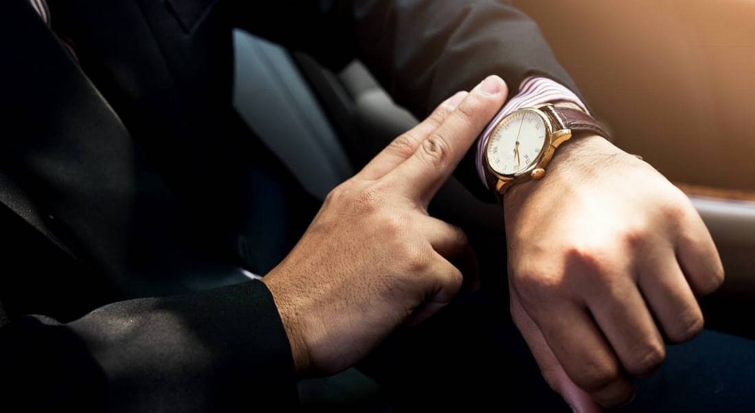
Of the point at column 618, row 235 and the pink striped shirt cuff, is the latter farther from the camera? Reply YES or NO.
YES
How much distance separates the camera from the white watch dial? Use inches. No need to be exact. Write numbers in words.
seventeen inches
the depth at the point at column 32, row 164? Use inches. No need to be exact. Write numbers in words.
eighteen inches
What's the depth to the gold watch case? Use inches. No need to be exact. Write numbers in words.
seventeen inches
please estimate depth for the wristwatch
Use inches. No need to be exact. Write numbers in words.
seventeen inches
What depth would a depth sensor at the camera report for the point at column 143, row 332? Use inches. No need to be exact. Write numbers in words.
sixteen inches
